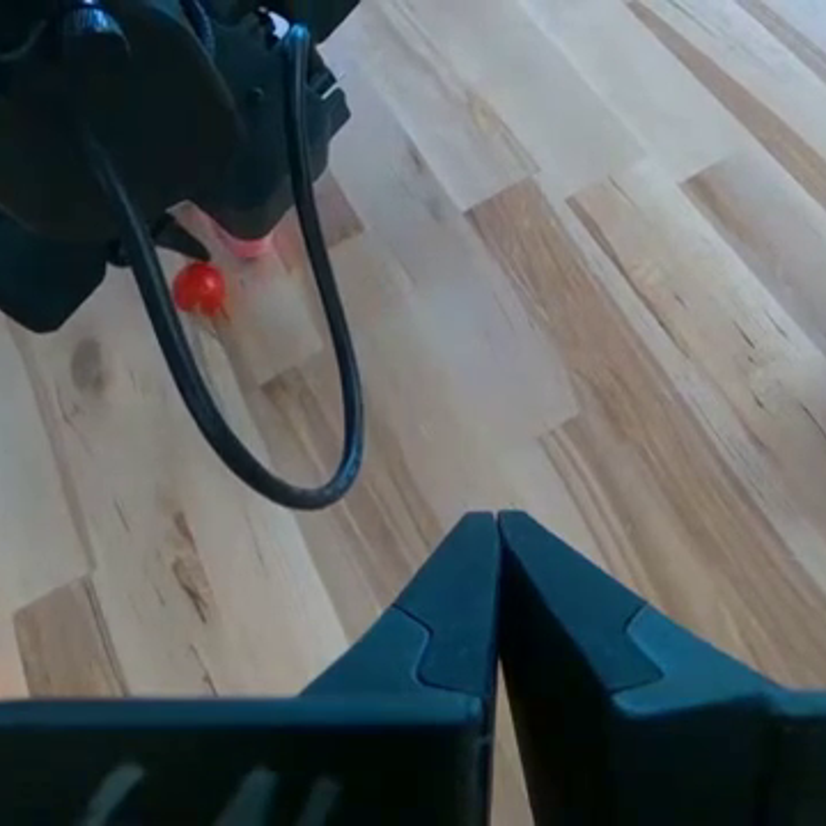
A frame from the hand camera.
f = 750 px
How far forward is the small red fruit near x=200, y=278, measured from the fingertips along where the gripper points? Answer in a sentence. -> The approach-axis offset between the TCP and the small red fruit near x=200, y=278 is 27.0 centimetres.
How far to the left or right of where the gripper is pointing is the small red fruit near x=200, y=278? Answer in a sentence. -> The off-center distance of the small red fruit near x=200, y=278 from the gripper centerline is 12.1 centimetres left.
